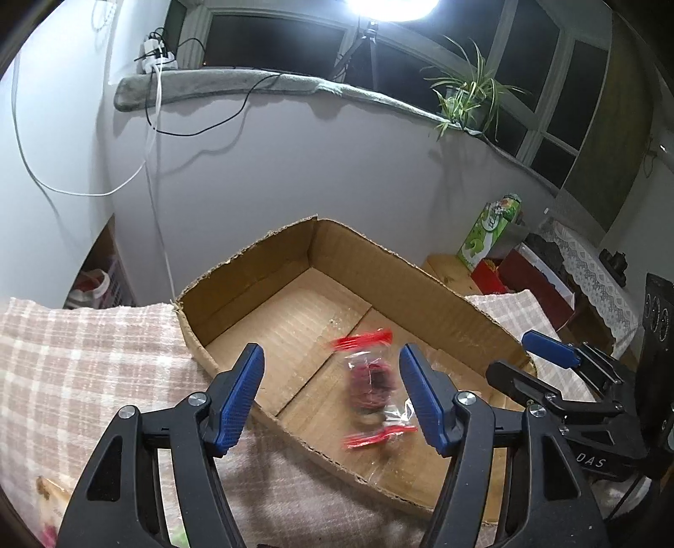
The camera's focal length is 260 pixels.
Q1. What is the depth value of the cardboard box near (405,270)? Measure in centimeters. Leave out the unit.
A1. 23.2

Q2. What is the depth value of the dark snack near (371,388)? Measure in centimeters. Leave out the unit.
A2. 17.7

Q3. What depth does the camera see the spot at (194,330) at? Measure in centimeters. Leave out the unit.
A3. 16.8

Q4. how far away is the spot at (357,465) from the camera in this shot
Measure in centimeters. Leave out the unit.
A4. 14.8

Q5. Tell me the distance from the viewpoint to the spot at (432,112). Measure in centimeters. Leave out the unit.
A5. 53.7

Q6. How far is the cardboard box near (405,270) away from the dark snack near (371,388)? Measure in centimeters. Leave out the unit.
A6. 11.1

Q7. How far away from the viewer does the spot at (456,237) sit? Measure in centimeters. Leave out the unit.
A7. 85.1

